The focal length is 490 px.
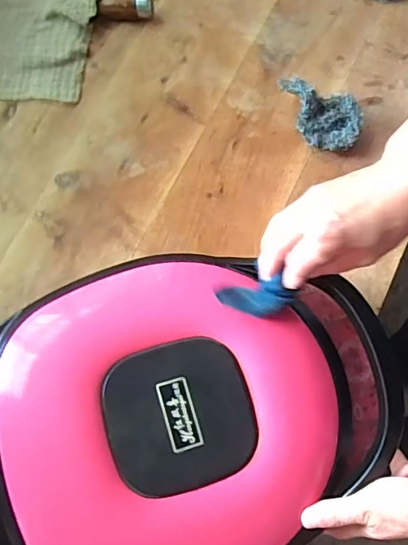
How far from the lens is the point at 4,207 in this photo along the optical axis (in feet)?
2.190

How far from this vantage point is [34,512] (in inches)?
16.40

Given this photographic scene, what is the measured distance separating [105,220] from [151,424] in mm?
306

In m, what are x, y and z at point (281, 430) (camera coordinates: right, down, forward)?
(0.076, 0.155, 0.462)

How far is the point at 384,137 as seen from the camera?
2.243 feet

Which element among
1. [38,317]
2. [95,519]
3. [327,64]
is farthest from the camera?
[327,64]

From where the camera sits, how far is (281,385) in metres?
0.474

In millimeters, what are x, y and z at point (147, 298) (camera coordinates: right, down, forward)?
(-56, 27, 485)

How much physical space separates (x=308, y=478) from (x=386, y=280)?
10.96 inches

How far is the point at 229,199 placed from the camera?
65.9 centimetres

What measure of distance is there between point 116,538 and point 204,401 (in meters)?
0.143

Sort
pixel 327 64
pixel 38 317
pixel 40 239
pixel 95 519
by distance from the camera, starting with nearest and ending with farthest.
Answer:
pixel 95 519, pixel 38 317, pixel 40 239, pixel 327 64

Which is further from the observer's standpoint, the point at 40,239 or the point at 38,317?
the point at 40,239

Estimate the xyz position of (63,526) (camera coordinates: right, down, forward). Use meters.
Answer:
(-0.123, 0.223, 0.418)

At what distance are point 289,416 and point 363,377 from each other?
11.0 cm

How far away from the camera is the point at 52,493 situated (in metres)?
0.425

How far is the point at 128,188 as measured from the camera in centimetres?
67.3

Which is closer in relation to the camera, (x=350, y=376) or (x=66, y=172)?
(x=350, y=376)

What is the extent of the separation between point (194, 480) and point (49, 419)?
144 millimetres

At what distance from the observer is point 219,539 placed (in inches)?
17.03

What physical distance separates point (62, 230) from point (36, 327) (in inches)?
8.32

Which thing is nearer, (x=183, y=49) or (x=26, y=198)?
(x=26, y=198)

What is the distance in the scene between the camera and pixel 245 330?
1.575 ft
